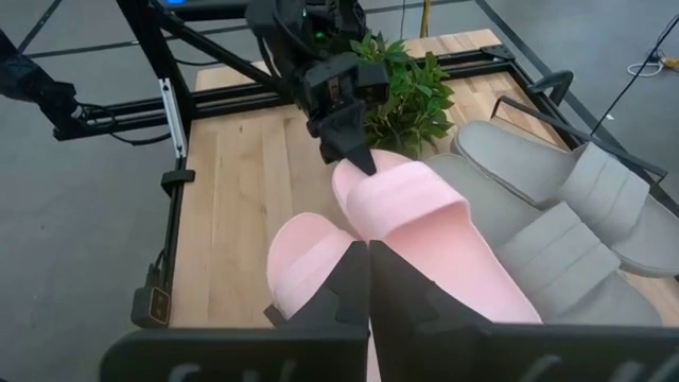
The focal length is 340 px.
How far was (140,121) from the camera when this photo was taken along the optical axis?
0.747 meters

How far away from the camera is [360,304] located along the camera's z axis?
0.065 meters

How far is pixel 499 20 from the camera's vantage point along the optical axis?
2.453 metres

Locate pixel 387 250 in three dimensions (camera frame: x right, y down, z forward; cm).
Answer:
(1.4, 1.7, 9.5)

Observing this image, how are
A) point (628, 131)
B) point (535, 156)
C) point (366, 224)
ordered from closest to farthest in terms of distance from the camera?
1. point (366, 224)
2. point (535, 156)
3. point (628, 131)

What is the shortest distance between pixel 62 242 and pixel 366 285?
1.955m

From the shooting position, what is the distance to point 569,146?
0.638 metres

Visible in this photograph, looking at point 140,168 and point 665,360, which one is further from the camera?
point 140,168

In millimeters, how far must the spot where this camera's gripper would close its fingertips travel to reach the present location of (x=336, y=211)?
475

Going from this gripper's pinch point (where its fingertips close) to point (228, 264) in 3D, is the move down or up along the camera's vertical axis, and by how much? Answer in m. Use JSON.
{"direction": "down", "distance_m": 0.099}

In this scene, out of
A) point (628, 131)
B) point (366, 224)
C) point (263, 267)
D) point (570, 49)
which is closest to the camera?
point (366, 224)

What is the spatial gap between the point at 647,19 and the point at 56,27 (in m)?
4.336

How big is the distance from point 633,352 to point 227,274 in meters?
0.546

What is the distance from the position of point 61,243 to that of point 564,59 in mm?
2939

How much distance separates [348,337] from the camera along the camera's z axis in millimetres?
34

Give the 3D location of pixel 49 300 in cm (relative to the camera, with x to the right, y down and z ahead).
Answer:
(-118.0, 45.0, 138.1)

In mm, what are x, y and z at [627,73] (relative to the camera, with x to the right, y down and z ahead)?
(1701, -686, 1986)

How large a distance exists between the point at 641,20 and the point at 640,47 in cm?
34.2

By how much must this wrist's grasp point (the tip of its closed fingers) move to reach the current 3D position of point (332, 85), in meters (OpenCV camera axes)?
(-0.016, -0.125, 0.237)

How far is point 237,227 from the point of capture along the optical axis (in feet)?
1.900

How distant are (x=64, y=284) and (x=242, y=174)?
1.306m

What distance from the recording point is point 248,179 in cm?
64.0

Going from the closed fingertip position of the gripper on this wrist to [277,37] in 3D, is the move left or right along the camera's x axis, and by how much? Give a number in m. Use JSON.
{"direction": "left", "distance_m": 0.075}

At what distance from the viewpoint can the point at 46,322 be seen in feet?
4.356

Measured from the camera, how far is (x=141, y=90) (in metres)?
2.085

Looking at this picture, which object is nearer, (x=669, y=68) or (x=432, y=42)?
(x=432, y=42)
